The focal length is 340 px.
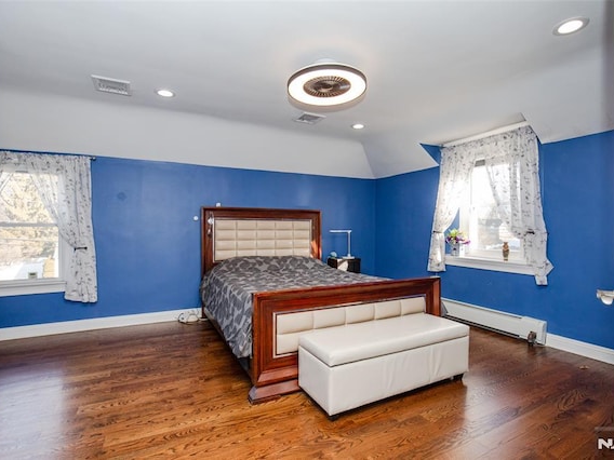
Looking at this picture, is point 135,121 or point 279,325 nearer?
point 279,325

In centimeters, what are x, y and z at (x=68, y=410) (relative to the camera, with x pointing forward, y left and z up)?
(230, 159, -121)

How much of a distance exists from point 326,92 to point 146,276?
326cm

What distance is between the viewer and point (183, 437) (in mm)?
1988

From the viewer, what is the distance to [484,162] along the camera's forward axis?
4039 mm

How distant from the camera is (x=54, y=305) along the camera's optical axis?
3940mm

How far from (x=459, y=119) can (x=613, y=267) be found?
2.03 m

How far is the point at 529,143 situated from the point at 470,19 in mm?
2041

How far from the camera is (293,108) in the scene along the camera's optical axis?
3618mm

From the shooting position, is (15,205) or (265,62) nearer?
(265,62)

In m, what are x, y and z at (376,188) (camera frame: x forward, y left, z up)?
(5.94, -1.25, 0.74)

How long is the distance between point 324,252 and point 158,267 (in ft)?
8.16

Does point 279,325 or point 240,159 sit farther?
point 240,159

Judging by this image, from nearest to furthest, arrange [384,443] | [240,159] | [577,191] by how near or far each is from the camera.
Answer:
[384,443] → [577,191] → [240,159]

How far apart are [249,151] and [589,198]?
12.6 ft

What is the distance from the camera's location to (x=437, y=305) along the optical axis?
10.3 feet

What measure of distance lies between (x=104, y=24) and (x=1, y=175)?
2.63m

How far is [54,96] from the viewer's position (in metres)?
3.35

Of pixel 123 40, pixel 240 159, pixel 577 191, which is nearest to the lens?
pixel 123 40

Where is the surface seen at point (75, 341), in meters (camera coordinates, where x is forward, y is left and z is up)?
(3.66, 2.46, -1.19)

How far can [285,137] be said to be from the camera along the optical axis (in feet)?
15.0

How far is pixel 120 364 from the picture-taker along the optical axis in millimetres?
3063

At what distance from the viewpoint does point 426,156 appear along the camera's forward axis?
4.60 m
